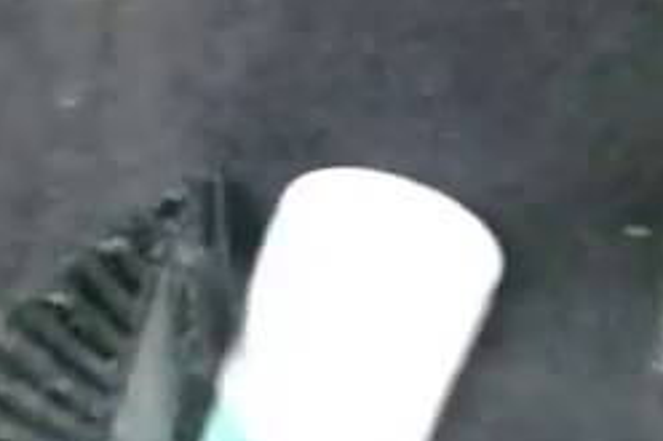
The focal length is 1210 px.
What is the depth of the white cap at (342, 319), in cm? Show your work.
True size ≈ 2.2 cm
Endpoints: (252, 283), (458, 366)
Apparent size = sqrt((458 - 252)^2 + (366 - 283)^2) = 222 px
Distance from the camera = focal length * true size / apparent size = 1210 * 2.2 / 222 = 12.0 cm
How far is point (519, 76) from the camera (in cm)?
11.3
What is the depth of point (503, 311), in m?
0.125
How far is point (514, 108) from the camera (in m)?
0.115
